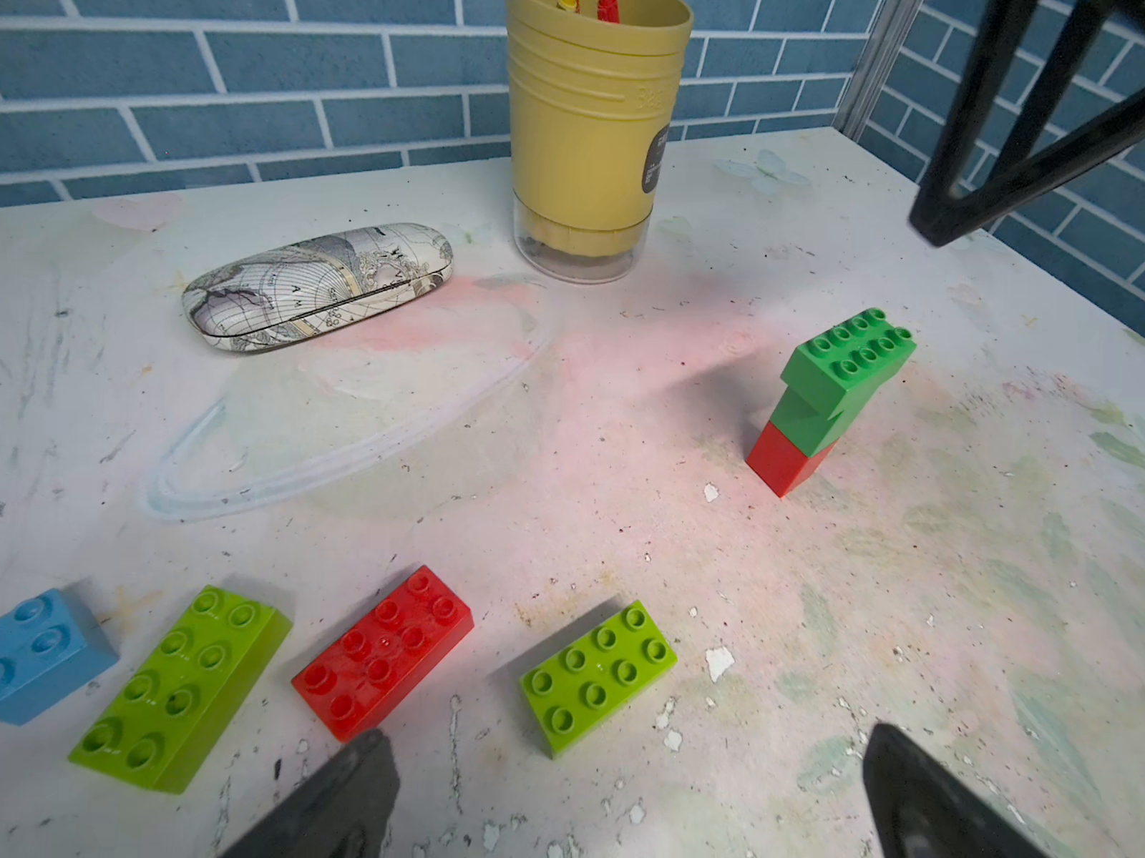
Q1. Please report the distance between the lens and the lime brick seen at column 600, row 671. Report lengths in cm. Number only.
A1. 20.6

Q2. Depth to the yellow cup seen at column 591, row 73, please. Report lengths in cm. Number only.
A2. 27.7

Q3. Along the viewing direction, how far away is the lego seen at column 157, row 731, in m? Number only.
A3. 0.174

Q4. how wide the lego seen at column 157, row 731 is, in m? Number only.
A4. 0.038

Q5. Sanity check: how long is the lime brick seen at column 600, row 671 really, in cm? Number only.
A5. 6.2

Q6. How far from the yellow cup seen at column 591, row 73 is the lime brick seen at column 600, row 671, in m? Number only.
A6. 0.302

